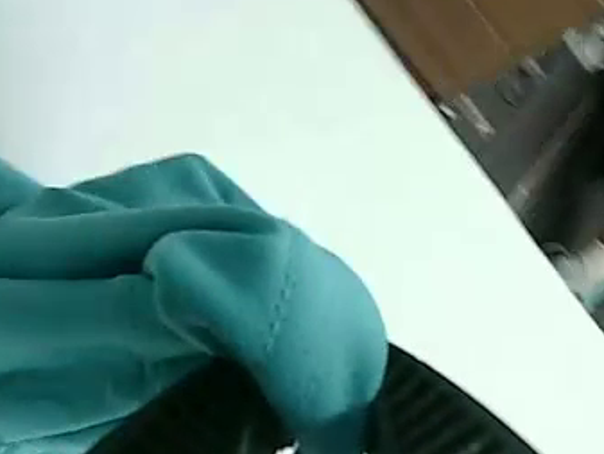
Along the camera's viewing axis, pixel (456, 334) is forty-seven centimetres out.
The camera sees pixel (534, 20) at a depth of one hundred thirty-one centimetres.
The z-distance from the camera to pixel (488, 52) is one hundred forty centimetres.
